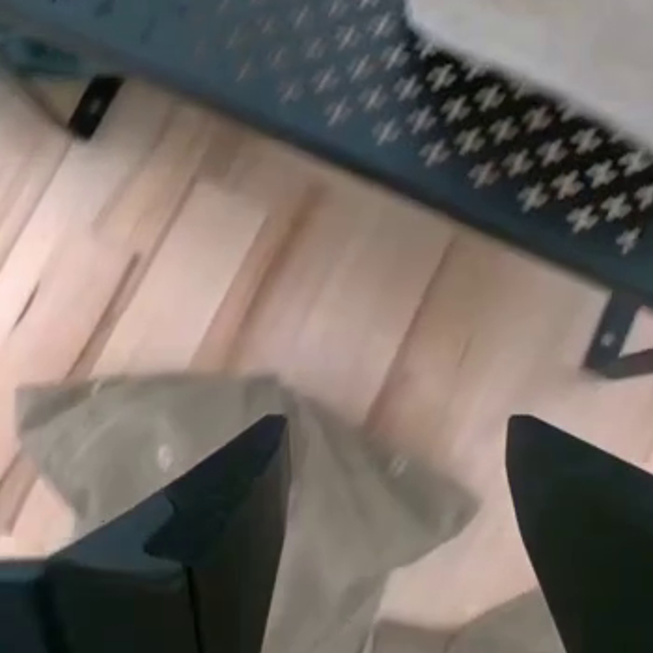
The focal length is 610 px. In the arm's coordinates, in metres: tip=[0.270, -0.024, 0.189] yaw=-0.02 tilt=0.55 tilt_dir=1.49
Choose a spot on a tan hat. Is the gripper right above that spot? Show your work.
Tan hat: pixel (142, 441)
Going straight down, the gripper lands at: (362, 456)
Offset right in the picture ≈ -0.091 m
Offset up in the picture ≈ 0.007 m
Picture right, in the arm's axes = (cos(yaw), sin(yaw)) = (cos(-0.02), sin(-0.02)) = (1.000, -0.020)
Picture up, in the arm's axes = (-sin(yaw), cos(yaw)) = (0.020, 1.000)
Move = offset right × picture right + offset up × picture up = -0.091 × (1.000, -0.020) + 0.007 × (0.020, 1.000) = (-0.091, 0.009) m
Goal = tip + move = (0.270, -0.024) + (-0.091, 0.009) = (0.179, -0.015) m
Length of the move = √((-0.091)² + 0.009²) = 0.091 m
Lined up (within 0.02 m)? 0.091 ≥ 0.02, so no
